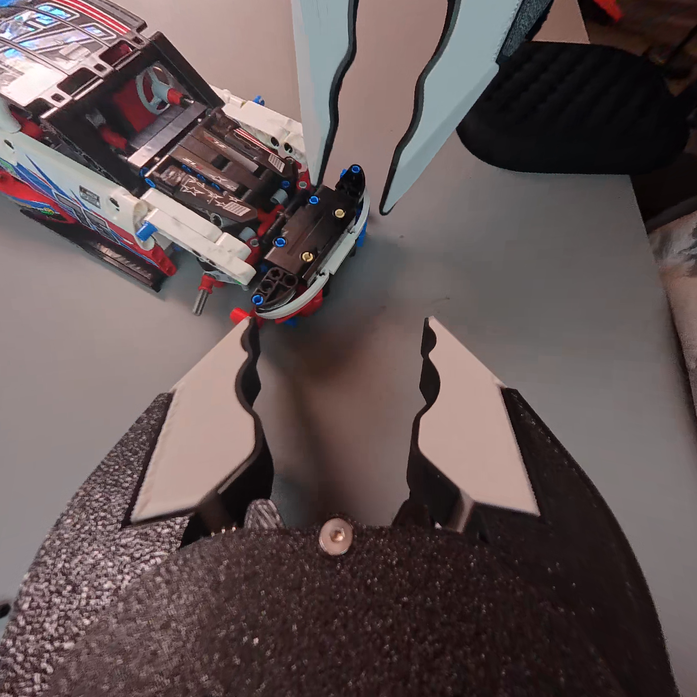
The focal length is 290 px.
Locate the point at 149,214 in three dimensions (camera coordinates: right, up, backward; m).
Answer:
(-0.095, 0.063, -0.139)

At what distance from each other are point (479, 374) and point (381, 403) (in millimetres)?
73

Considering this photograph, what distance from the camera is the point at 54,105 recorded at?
12.3 cm

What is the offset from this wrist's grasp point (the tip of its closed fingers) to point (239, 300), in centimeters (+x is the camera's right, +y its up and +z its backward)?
(-6.5, 1.4, -2.2)

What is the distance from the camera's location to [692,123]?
503 mm

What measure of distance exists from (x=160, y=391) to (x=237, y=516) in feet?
0.382

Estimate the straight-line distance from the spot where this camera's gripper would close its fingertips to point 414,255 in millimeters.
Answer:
77

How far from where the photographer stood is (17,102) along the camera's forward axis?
11.9 cm

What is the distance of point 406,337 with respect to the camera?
6.89 inches

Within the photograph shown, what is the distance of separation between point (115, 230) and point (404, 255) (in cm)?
16.2

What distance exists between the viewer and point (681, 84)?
1445 mm

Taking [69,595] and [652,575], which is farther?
[652,575]

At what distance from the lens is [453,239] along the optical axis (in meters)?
0.200

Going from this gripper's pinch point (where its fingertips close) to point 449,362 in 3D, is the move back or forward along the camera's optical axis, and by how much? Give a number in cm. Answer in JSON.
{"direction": "back", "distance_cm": 5.1}

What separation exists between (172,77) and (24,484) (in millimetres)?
215

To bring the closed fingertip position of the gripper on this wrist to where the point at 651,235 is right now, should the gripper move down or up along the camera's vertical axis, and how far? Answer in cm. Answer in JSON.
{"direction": "up", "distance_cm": 7.0}

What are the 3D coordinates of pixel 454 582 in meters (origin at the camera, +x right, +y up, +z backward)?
(0.017, -0.037, -0.046)

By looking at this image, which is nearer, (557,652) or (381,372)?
(557,652)

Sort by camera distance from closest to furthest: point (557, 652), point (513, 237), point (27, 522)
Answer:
point (557, 652), point (27, 522), point (513, 237)

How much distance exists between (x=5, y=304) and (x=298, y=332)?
0.534 ft

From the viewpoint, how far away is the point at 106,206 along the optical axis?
139mm

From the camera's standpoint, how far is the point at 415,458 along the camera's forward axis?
0.247ft

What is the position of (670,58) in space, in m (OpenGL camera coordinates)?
(1.600, 1.441, -1.452)

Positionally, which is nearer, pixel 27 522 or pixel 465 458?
pixel 465 458

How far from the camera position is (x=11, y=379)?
15.1cm

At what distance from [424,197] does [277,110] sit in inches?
5.27

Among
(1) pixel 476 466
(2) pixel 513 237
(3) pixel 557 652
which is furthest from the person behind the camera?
(2) pixel 513 237
